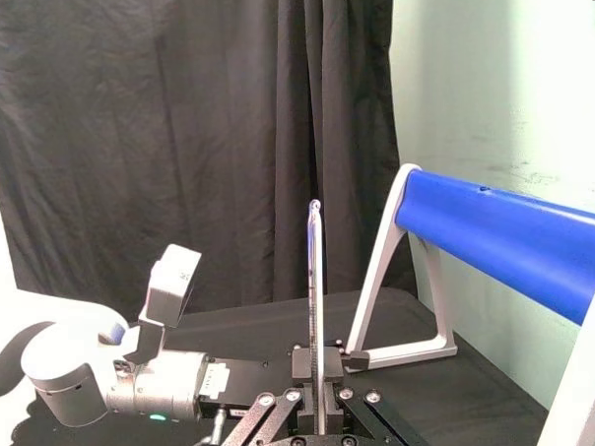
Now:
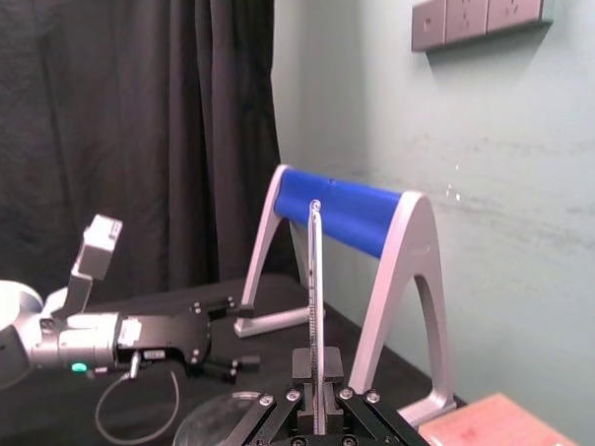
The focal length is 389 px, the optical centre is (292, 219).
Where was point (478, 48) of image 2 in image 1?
out of view
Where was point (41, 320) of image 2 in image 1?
[115, 362]
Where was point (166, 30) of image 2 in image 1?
[274, 14]
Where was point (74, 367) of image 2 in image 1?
[152, 417]
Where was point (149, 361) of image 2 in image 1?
[236, 419]
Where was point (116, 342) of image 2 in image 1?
[198, 392]
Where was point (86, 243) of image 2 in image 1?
[152, 286]
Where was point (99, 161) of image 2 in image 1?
[210, 157]
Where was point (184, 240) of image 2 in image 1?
[291, 240]
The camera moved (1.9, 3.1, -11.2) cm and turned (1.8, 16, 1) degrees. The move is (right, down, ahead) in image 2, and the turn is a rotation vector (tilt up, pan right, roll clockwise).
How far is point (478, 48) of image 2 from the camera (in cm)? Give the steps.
Same point in image 1: out of view, so can't triangulate
Estimated depth ≈ 69.2 cm
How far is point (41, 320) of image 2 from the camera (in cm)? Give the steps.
Same point in image 1: (115, 362)
Lens distortion: small
Corrected for the turn = (115, 362) rotated by (-1.8, -16, -1) degrees = (-40, 411)
Parallax in y = 411 - 320 = 91 px
Pixels from centre = 411 - 219 = 192 px
Depth = (focal length × move down - pixels from centre × move ahead) / parallax = (389 × 3.1 - 192 × (-11.2)) / 91 = (1205.9 - (-2150.4)) / 91 = 3356.3 / 91 = 36.9 cm
